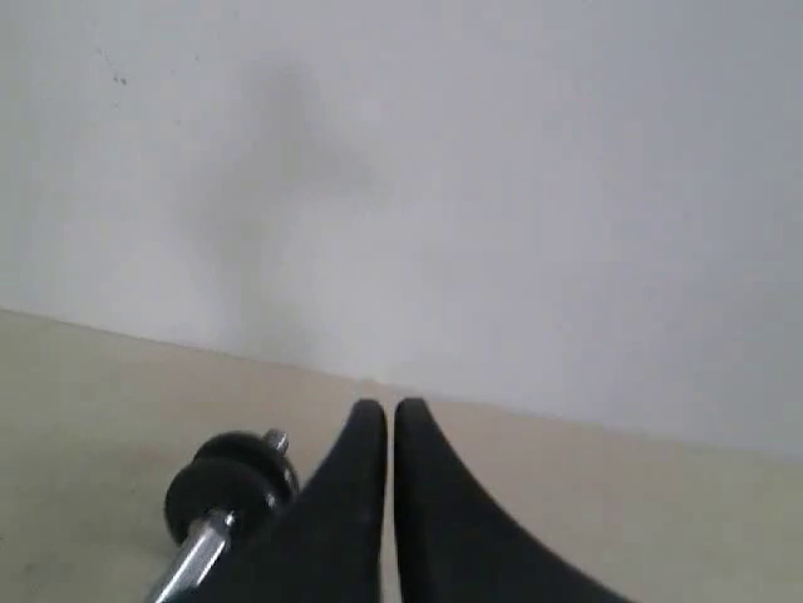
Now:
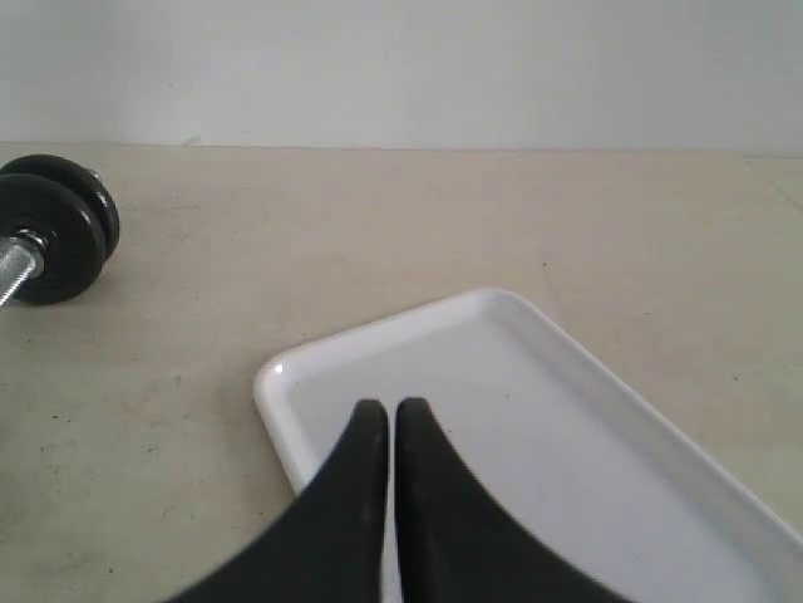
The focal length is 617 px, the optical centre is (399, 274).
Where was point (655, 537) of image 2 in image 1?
out of view
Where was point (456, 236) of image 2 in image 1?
[630, 577]
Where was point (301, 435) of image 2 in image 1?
out of view
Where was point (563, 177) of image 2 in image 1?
[756, 509]
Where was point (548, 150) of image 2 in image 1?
[738, 461]
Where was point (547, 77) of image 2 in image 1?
[745, 393]
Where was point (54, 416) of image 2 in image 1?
out of view
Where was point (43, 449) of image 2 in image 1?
out of view
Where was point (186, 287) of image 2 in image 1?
hidden
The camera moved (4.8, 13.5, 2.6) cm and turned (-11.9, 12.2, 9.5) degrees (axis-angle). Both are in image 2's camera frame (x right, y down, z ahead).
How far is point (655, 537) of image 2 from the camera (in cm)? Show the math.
Same point in image 1: out of view, so can't triangulate
Estimated depth ~ 29.9 cm
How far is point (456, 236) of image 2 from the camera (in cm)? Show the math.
Same point in image 1: (630, 577)
Lens distortion: small
With the camera's turn undone = (630, 577) rotated by (11.9, -12.2, -9.5) degrees = (510, 393)
Disparity in y = 393 - 236 = 157 px
Pixels from centre = 393 - 274 = 119 px
Depth = (focal length * move down - pixels from centre * move ahead) / disparity = (617 * 13.5 - 119 * 2.6) / 157 = (8329.5 - 309.4) / 157 = 8020.1 / 157 = 51.1 cm
